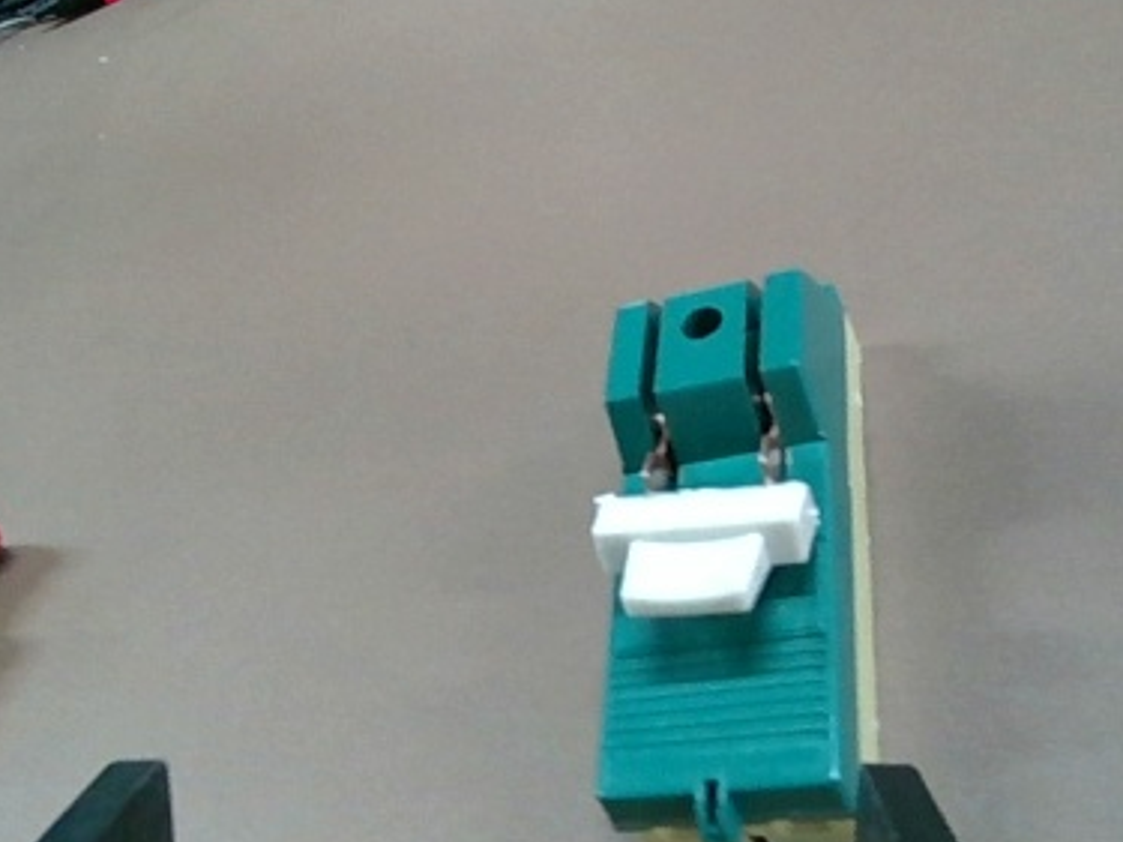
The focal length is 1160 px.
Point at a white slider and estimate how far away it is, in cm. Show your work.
Position in the image: (699, 549)
Edges: (599, 559), (811, 544)
Size in the image = sqrt((811 - 599)**2 + (559 - 544)**2) = 213 px
Real size ~ 3.8 cm
Depth = focal length * real size / size in the image = 1160 * 3.8 / 213 = 20.7 cm
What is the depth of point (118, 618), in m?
0.32
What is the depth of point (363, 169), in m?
0.42
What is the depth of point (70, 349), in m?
0.42
